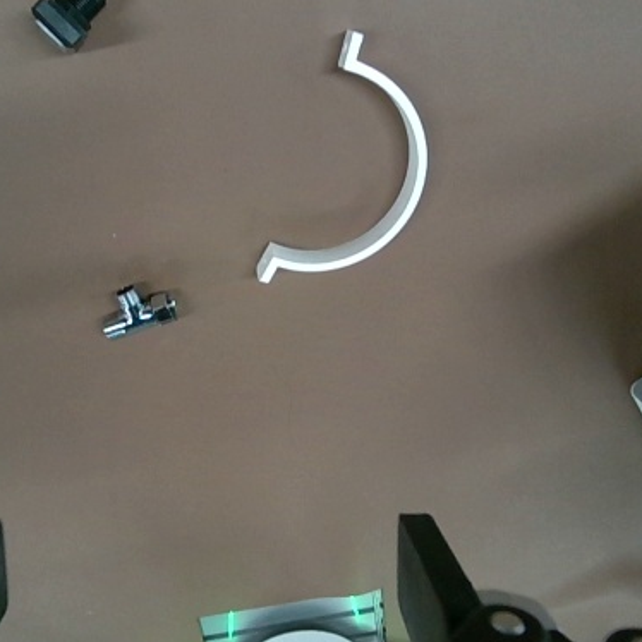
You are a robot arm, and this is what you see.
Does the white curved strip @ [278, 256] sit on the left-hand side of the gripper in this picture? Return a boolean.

False

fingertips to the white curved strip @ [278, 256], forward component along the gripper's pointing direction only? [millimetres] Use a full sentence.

The forward offset of the white curved strip @ [278, 256] from the gripper's fingertips along the gripper's pointing direction is 360 millimetres.

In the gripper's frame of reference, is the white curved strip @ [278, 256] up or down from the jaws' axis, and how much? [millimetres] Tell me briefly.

It's 49 millimetres up.

